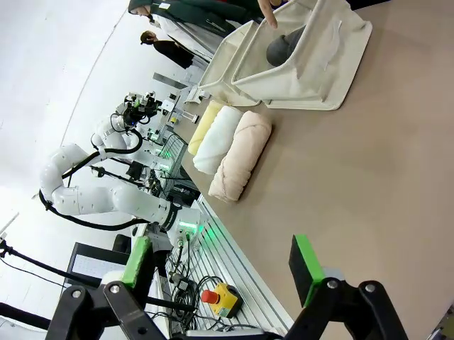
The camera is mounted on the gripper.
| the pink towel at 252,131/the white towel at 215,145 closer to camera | The pink towel. |
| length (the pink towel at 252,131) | 8.3 inches. |
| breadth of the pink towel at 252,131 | 2.7 inches. |
